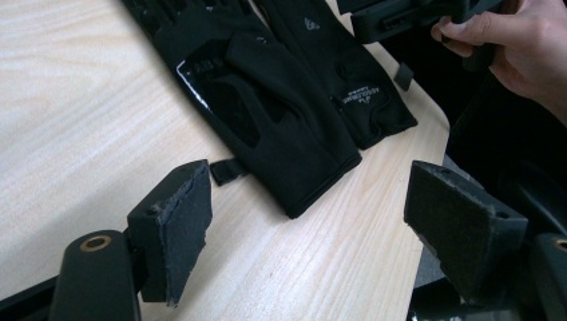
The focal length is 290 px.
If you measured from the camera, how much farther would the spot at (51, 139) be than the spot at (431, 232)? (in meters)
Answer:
0.04 m.
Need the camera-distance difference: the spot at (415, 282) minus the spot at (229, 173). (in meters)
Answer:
0.04 m.
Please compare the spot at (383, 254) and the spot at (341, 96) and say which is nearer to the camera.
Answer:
The spot at (383, 254).
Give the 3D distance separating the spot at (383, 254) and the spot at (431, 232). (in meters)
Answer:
0.12 m.
